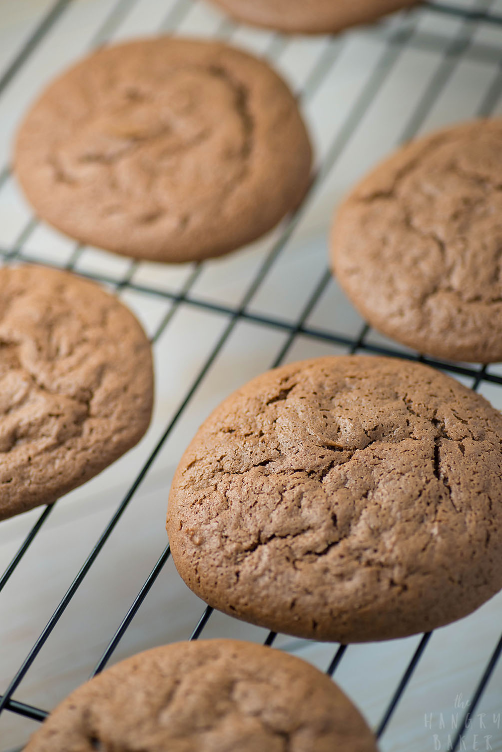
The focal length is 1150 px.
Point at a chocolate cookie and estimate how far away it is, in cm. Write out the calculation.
Location: (166, 150)
Opposite edges: (15, 154), (308, 145)
Size in pixels = √((308 - 15)² + (154 - 145)²) = 293 px
Actual size ≈ 7.8 cm
Depth = focal length · actual size / size in pixels = 1150 · 7.8 / 293 = 30.6 cm
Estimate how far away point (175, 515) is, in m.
0.250
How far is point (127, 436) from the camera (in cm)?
26.5
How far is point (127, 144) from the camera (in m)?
0.304
